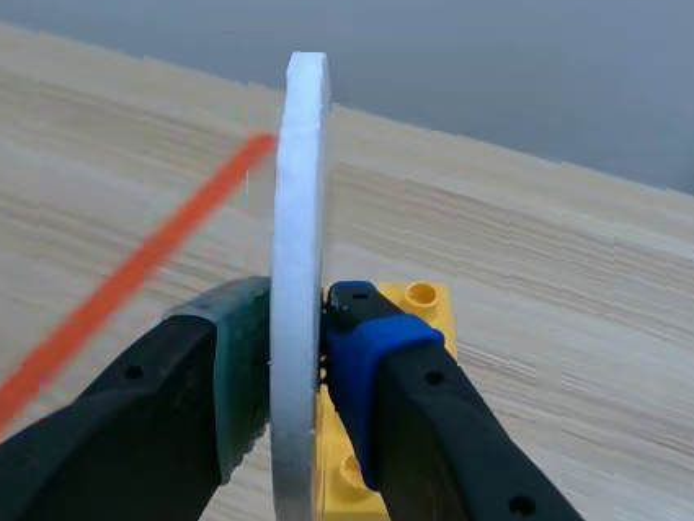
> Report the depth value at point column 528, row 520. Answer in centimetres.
I'd estimate 6.1 centimetres.
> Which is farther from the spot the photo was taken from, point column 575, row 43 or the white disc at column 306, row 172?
I think point column 575, row 43.
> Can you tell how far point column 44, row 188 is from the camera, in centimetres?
Roughly 40.1 centimetres from the viewpoint.
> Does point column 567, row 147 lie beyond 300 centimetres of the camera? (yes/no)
no
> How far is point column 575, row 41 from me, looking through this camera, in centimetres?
Approximately 103.3 centimetres.
